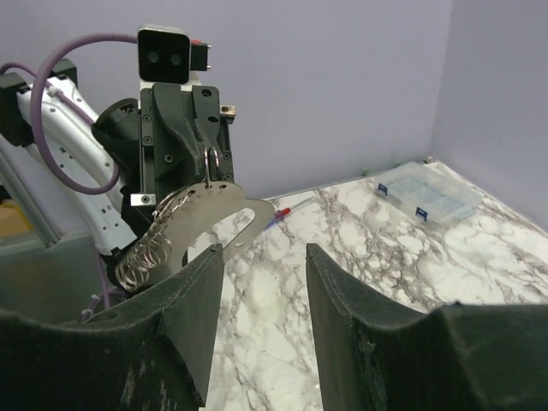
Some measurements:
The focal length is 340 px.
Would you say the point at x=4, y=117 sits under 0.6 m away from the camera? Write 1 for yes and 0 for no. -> 1
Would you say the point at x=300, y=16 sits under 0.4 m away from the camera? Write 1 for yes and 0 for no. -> 0
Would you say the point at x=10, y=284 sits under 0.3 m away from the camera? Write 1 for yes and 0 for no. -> 0
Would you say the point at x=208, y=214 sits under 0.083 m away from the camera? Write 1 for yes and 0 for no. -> 0
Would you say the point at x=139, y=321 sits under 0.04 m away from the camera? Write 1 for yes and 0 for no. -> 0
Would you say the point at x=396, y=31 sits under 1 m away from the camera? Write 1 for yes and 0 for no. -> 1
